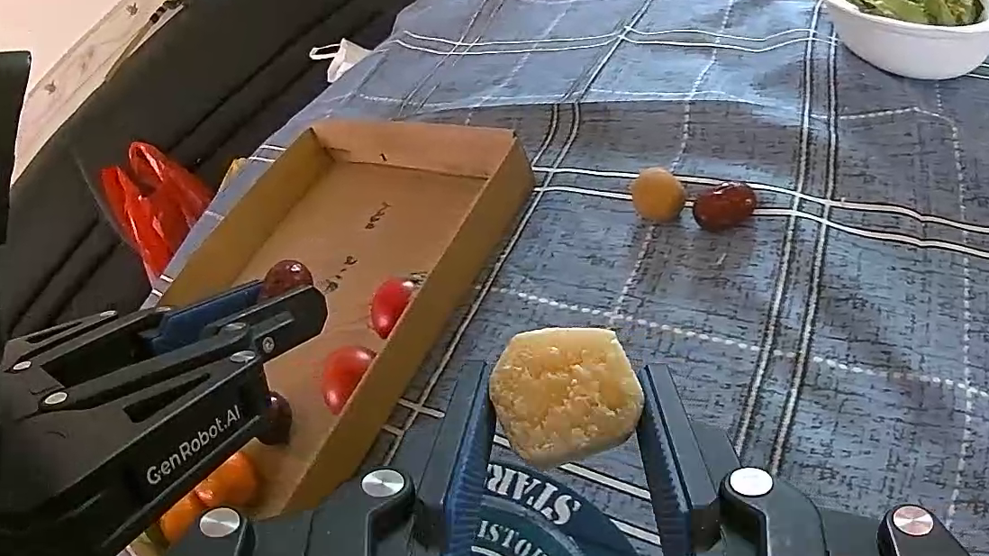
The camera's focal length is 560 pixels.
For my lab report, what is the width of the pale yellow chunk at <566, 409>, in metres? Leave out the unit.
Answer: 0.03
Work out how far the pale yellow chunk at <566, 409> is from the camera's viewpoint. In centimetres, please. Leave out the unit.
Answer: 10
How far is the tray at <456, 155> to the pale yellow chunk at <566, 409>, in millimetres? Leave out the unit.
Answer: 256
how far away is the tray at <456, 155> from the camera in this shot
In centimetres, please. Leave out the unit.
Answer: 34
